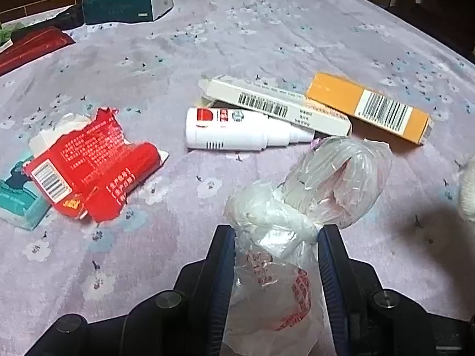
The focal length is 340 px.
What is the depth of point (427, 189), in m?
0.22
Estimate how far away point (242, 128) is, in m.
0.23
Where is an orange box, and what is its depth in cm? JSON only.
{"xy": [340, 93], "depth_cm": 26.2}
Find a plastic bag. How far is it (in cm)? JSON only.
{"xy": [275, 309], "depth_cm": 10.0}
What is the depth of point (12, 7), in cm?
79.0
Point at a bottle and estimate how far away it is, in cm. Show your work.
Location: (230, 130)
Edge pixels: (185, 128), (312, 130)
Size in pixels = √((312 − 185)² + (130 − 128)²) = 127 px
True size ≈ 9.2 cm
Distance = focal length × true size / size in pixels = 340 × 9.2 / 127 = 24.6 cm
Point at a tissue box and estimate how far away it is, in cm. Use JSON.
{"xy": [126, 3], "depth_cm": 46.5}
